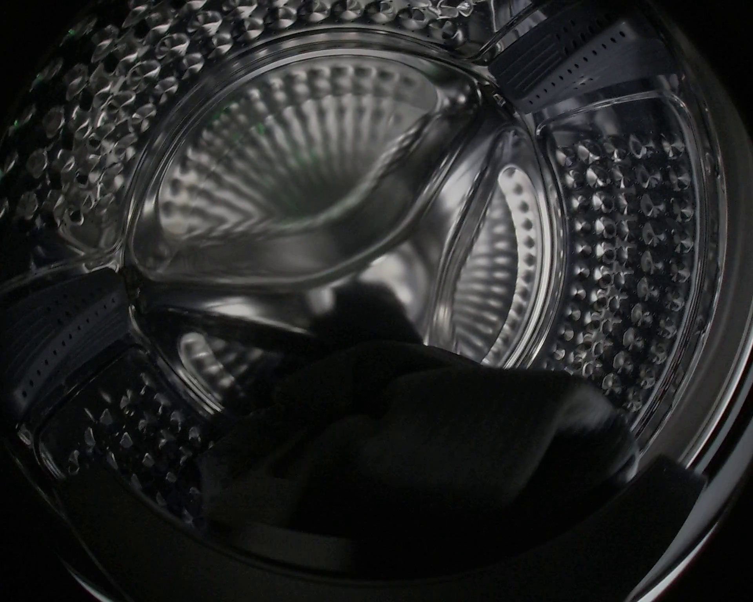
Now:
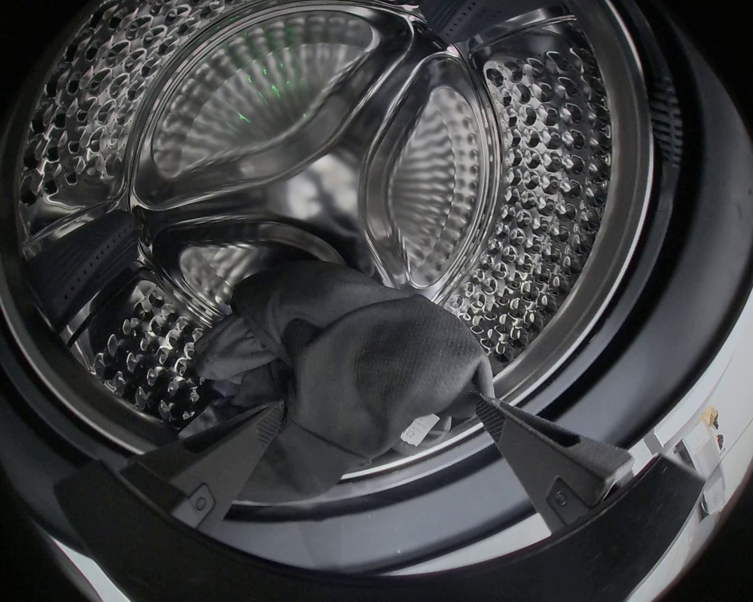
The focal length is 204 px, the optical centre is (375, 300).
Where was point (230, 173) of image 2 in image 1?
[257, 257]
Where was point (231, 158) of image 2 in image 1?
[261, 234]
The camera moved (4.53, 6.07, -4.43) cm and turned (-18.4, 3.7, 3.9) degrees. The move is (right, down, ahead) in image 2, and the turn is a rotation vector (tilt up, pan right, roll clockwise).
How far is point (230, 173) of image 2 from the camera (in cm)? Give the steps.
Match in image 1: (257, 257)
Lens distortion: too large to triangulate
Depth by eye ~ 15.9 cm
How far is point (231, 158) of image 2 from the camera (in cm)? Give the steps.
Match in image 1: (261, 234)
Lens distortion: too large to triangulate
Depth by eye ~ 15.1 cm
